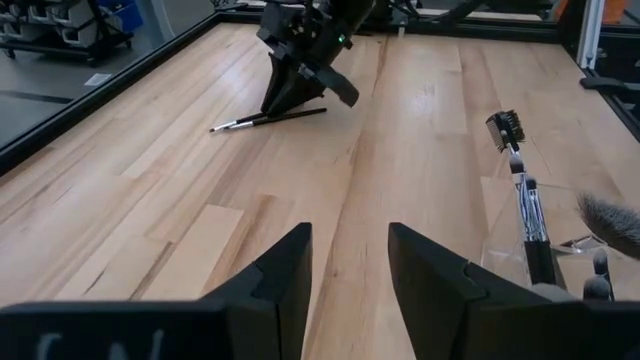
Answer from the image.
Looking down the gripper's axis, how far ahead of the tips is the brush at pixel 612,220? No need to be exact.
0.03 m.
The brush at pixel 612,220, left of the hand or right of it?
Right.
